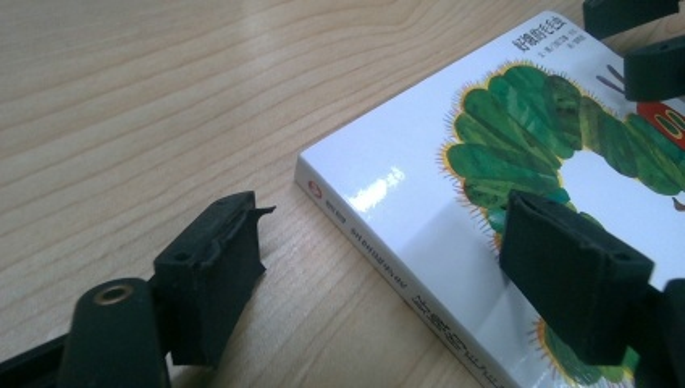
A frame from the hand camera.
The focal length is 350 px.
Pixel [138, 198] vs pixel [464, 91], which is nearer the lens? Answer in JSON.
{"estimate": "pixel [138, 198]"}

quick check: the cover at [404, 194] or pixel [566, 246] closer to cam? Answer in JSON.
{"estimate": "pixel [566, 246]"}

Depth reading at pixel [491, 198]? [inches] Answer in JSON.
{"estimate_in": 4.6}

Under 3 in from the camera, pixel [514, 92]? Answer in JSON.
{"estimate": false}

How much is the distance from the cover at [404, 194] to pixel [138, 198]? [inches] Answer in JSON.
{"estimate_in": 3.2}

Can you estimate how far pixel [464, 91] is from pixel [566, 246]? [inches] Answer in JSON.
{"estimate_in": 3.3}

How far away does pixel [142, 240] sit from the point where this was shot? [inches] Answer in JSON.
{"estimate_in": 4.0}

